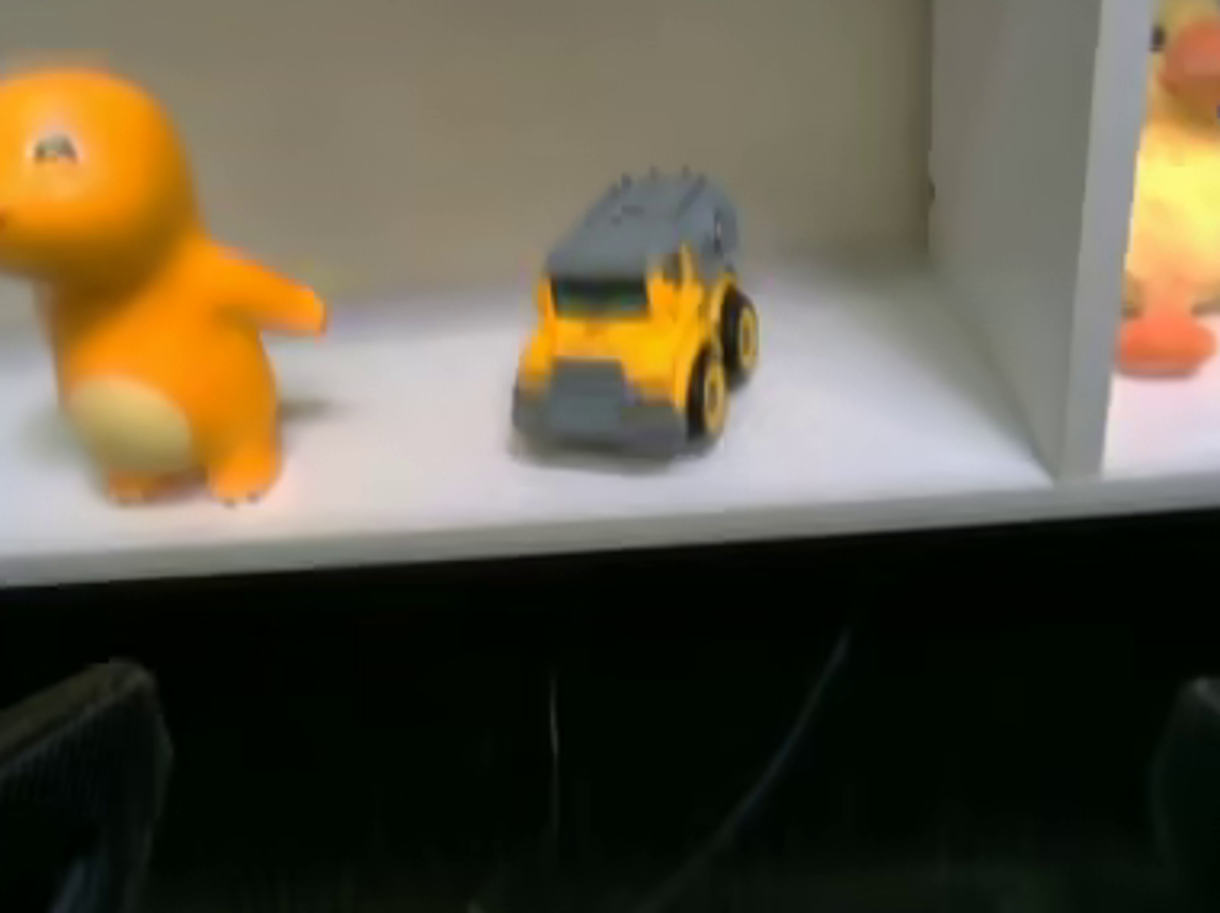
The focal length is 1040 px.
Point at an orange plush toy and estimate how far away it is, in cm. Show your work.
Position in the image: (78, 213)
Edge pixels: (25, 73), (268, 488)
Size in pixels = √((268 - 25)² + (488 - 73)²) = 481 px
Physical size ≈ 14.1 cm
Depth = focal length · physical size / size in pixels = 1040 · 14.1 / 481 = 30.5 cm
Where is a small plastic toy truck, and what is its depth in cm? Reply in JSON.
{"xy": [638, 357], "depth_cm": 30.5}
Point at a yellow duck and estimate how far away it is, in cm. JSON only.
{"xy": [1215, 62], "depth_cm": 31.6}
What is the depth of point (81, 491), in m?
0.360
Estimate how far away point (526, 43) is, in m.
0.439
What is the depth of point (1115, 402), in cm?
32.7
